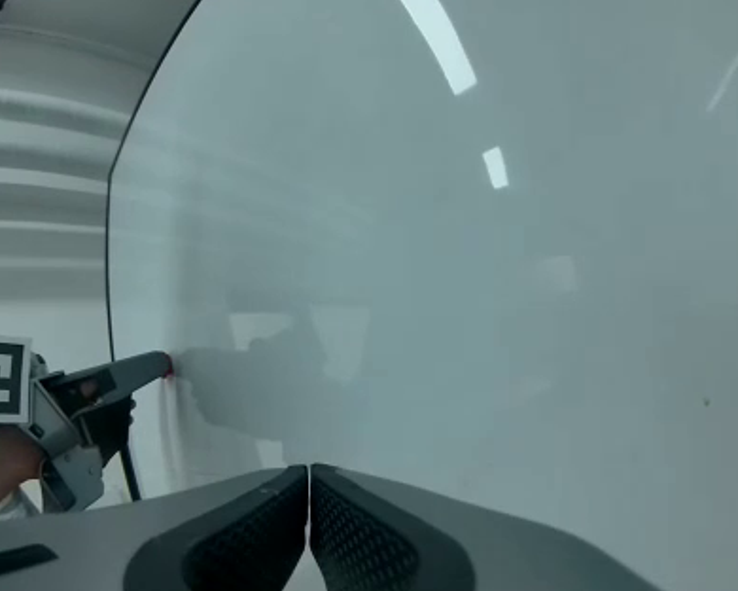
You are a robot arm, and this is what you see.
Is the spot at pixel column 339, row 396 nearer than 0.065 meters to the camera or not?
no
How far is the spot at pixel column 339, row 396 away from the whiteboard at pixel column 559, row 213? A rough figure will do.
0.12 meters
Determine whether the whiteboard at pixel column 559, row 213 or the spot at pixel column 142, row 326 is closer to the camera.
the whiteboard at pixel column 559, row 213
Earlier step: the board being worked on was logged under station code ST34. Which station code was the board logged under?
ST34
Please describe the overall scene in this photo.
A large, glossy pale board with a thin dark edge fills most of the view, with bright lights and dim shapes reflected in it. A gripper's closed jaws show at the bottom, and at the left another gripper-like tool has its tip against the board. Beyond the board's left edge there is a pale area with horizontal bands.
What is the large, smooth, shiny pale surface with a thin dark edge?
A whiteboard
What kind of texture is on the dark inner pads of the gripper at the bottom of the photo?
Small raised bumps or dots
